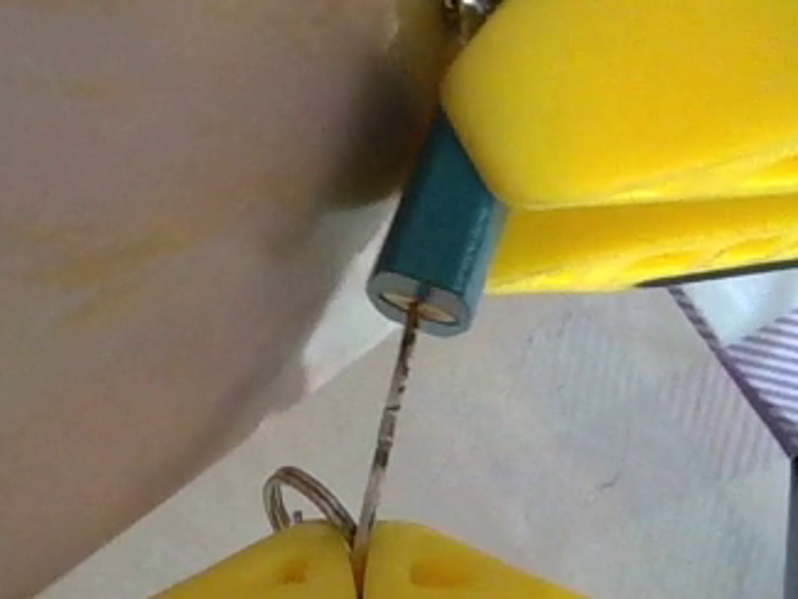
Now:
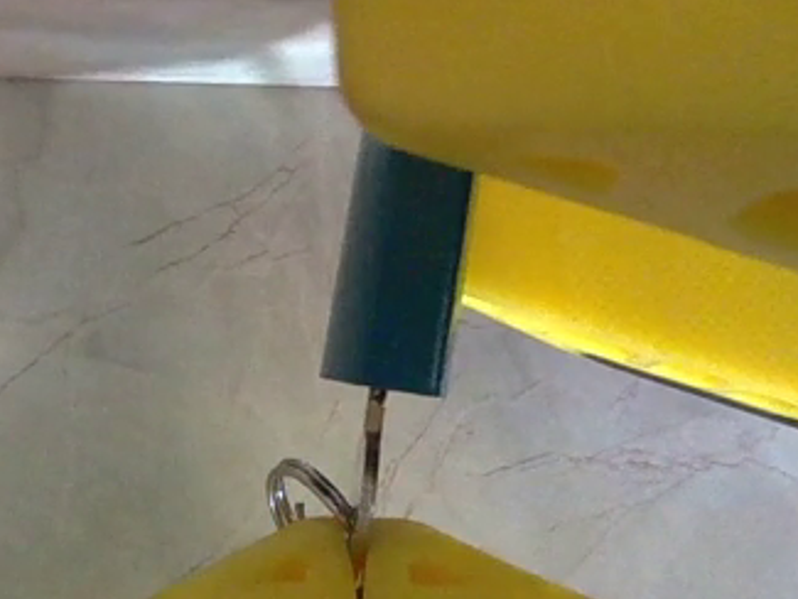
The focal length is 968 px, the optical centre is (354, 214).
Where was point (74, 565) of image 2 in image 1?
out of view
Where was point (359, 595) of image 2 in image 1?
on the gripper
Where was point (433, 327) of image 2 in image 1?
moved
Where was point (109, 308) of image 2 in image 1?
out of view
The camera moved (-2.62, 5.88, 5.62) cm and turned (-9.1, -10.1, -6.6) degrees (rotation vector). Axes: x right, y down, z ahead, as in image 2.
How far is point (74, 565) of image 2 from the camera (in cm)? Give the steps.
In image 1: out of view, so can't triangulate
Depth by eye ≈ 10.0 cm
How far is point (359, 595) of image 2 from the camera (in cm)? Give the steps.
In image 1: it moves with the camera, so can't triangulate
Depth by eye ≈ 7.6 cm
